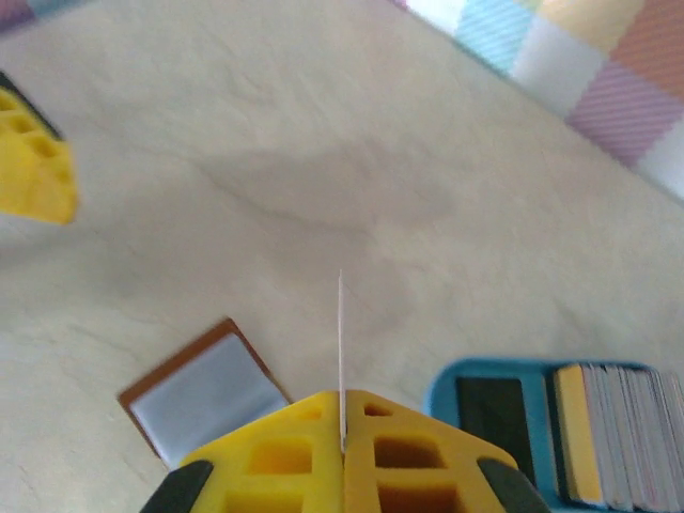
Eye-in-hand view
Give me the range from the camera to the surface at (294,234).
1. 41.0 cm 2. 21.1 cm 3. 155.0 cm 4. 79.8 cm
1
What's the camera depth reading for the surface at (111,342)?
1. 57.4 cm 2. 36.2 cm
2
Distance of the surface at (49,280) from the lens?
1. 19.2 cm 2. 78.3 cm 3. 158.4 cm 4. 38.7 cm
4
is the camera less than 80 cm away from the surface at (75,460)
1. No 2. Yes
2
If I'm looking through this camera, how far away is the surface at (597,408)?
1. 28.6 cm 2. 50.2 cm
1
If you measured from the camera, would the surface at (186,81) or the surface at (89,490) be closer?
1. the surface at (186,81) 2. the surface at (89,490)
2
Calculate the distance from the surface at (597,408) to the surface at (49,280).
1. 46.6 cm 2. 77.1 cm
1
